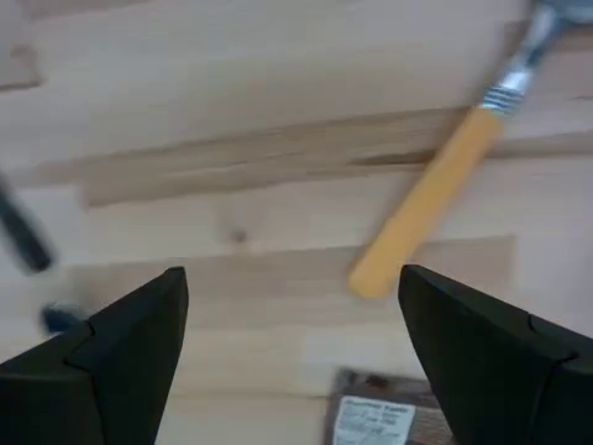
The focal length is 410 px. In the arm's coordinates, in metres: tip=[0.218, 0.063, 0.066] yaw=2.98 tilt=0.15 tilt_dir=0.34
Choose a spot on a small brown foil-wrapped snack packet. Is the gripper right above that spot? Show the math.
Small brown foil-wrapped snack packet: pixel (377, 424)
Where the gripper would land: (309, 190)
Error right in the picture ≈ 0.045 m
Error up in the picture ≈ -0.135 m
Picture right, in the arm's axes = (cos(yaw), sin(yaw)) = (cos(2.98), sin(2.98)) = (-0.987, 0.161)
Picture up, in the arm's axes = (-sin(yaw), cos(yaw)) = (-0.161, -0.987)
Move = error right × picture right + error up × picture up = 0.045 × (-0.987, 0.161) + (-0.135) × (-0.161, -0.987) = (-0.023, 0.140) m
New position = tip + move = (0.218, 0.063) + (-0.023, 0.140) = (0.195, 0.203) m
Distance to move = √((-0.023)² + 0.140²) = 0.142 m
Lined up (within 0.02 m)? 0.142 ≥ 0.02, so no
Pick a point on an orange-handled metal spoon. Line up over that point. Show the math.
Orange-handled metal spoon: pixel (452, 186)
Where the gripper would land: (309, 190)
Error right in the picture ≈ 0.059 m
Error up in the picture ≈ 0.007 m
Picture right, in the arm's axes = (cos(yaw), sin(yaw)) = (cos(2.98), sin(2.98)) = (-0.987, 0.161)
Picture up, in the arm's axes = (-sin(yaw), cos(yaw)) = (-0.161, -0.987)
Move = error right × picture right + error up × picture up = 0.059 × (-0.987, 0.161) + 0.007 × (-0.161, -0.987) = (-0.059, 0.003) m
New position = tip + move = (0.218, 0.063) + (-0.059, 0.003) = (0.159, 0.066) m
Distance to move = √((-0.059)² + 0.003²) = 0.059 m
Lined up already (within 0.02 m)? 0.059 ≥ 0.02, so no
